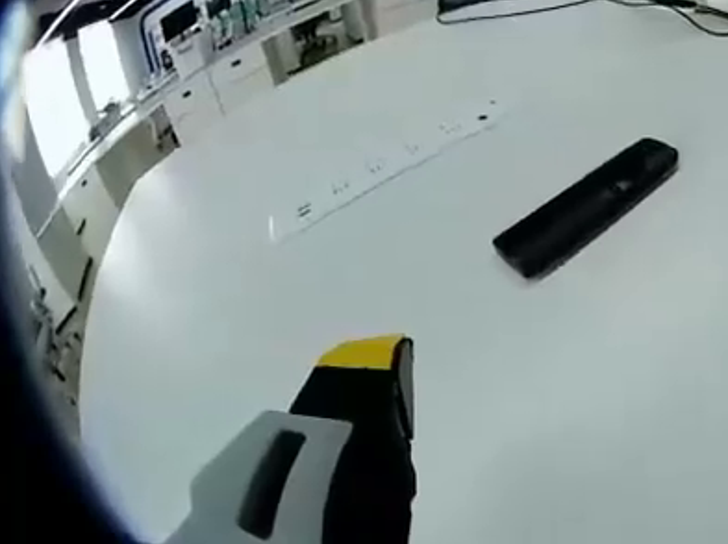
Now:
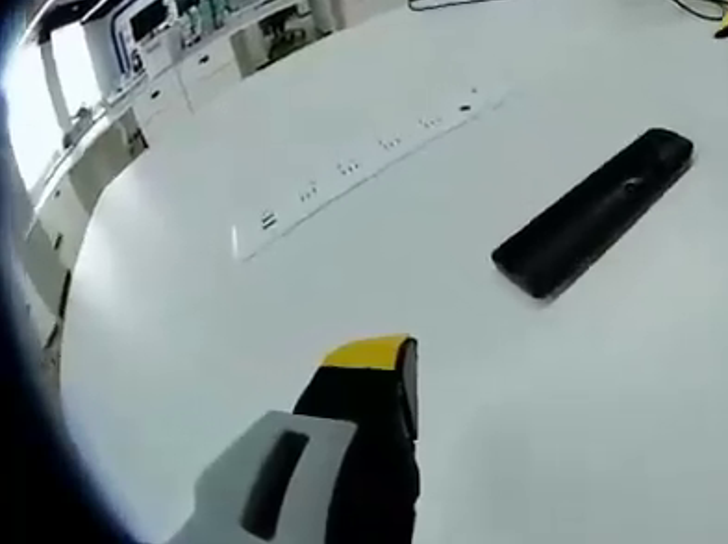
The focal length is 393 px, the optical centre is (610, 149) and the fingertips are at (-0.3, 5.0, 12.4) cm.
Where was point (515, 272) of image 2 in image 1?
[512, 255]
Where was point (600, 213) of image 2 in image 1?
[592, 208]
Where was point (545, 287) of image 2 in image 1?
[536, 268]
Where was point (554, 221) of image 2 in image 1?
[552, 212]
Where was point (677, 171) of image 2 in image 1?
[662, 176]
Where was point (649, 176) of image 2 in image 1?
[637, 179]
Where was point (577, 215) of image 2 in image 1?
[570, 209]
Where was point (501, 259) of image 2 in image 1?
[501, 245]
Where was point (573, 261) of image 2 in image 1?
[564, 248]
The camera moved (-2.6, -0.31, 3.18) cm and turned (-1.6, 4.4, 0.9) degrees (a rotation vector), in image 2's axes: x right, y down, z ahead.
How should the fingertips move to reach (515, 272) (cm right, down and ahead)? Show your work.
Match in image 1: (512, 255)
Lens distortion: small
With the camera's turn undone = (512, 255) rotated by (1.6, -4.4, -0.9) degrees = (482, 247)
Parallax in x = 482 - 515 = -33 px
Pixels from centre = 482 - 610 = -128 px
Depth = (focal length * move right - pixels from centre * move ahead) / parallax = (393 * (-2.6) - (-128) * 3.18) / (-33) = (-1021.8 - (-407.04)) / (-33) = -614.76 / (-33) = 18.6 cm
Right of the camera ≈ -4.7 cm
Down from the camera ≈ 6.2 cm
From the fingertips = (right, down, depth) - fingertips = (-4.7, 6.2, 18.6) - (-0.3, 5.0, 12.4) = (-4.4, 1.2, 6.2) cm
Between the fingers? no
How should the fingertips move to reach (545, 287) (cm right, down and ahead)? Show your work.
Match in image 1: (536, 268)
Lens distortion: small
With the camera's turn undone = (536, 268) rotated by (1.6, -4.4, -0.9) degrees = (507, 259)
Parallax in x = 507 - 545 = -38 px
Pixels from centre = 507 - 610 = -103 px
Depth = (focal length * move right - pixels from centre * move ahead) / parallax = (393 * (-2.6) - (-103) * 3.18) / (-38) = (-1021.8 - (-327.54)) / (-38) = -694.26 / (-38) = 18.3 cm
Right of the camera ≈ -3.2 cm
Down from the camera ≈ 6.8 cm
From the fingertips = (right, down, depth) - fingertips = (-3.2, 6.8, 18.3) - (-0.3, 5.0, 12.4) = (-2.9, 1.8, 5.9) cm
Between the fingers? no
